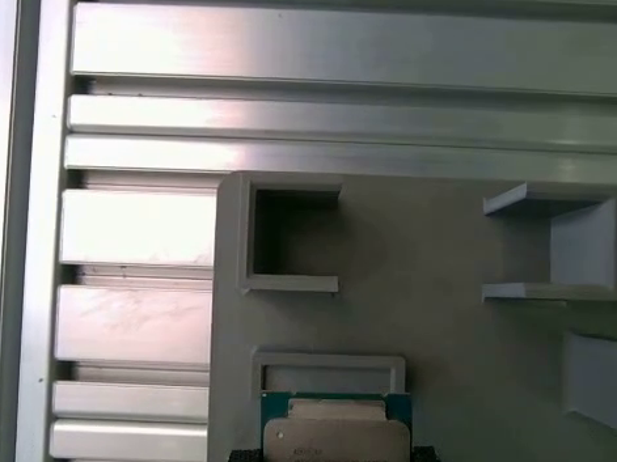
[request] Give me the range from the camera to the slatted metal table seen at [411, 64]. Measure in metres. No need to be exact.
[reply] about 0.22 m
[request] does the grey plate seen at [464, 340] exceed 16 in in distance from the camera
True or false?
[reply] false
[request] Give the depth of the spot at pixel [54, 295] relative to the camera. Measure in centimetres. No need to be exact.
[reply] about 21 cm
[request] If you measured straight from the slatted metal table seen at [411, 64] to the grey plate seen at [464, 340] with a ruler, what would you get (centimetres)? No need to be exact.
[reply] about 12 cm
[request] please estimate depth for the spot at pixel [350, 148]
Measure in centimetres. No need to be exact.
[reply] about 22 cm
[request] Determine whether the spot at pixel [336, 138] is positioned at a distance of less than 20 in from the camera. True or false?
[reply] true
